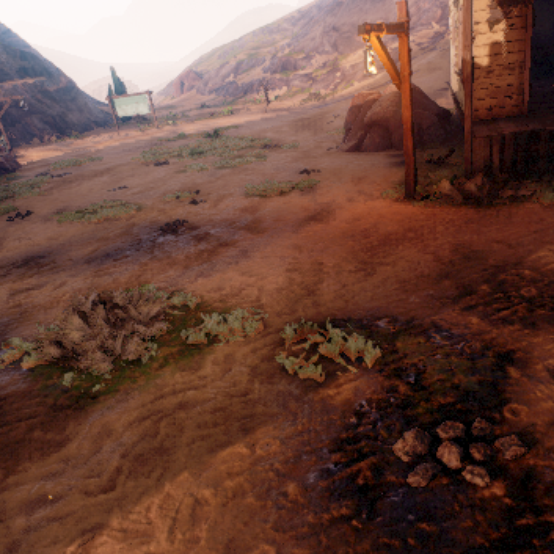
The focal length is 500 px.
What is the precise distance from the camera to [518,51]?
10307 millimetres

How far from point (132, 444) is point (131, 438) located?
0.07 metres

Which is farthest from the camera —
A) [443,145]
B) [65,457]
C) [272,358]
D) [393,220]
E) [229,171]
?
[229,171]

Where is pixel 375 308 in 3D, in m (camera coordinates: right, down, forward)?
(1.18, 0.38, 5.83)

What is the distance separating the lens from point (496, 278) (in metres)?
6.02

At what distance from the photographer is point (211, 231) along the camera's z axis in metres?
9.86

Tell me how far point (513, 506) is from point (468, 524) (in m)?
0.34

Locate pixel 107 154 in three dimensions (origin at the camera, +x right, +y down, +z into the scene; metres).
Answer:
(-7.37, -5.34, 22.92)

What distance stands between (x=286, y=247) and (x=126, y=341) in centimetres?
334

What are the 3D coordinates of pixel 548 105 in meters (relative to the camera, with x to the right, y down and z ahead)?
(6.37, -3.99, 11.49)

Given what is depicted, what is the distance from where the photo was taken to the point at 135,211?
12336 mm

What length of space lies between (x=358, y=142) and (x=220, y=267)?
9150 millimetres

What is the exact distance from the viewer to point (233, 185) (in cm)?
1345

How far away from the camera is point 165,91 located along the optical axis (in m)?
70.3

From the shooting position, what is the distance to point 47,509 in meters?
3.73

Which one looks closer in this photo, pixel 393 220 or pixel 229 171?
pixel 393 220

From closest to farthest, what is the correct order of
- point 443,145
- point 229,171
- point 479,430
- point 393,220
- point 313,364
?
point 479,430, point 313,364, point 393,220, point 443,145, point 229,171

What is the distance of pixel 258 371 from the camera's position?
501cm

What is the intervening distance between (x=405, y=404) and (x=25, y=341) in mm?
4737

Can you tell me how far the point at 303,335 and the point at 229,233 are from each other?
4.56 m

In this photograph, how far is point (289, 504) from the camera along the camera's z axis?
3379mm

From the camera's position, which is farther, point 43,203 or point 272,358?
point 43,203

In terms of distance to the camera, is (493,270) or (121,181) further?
(121,181)
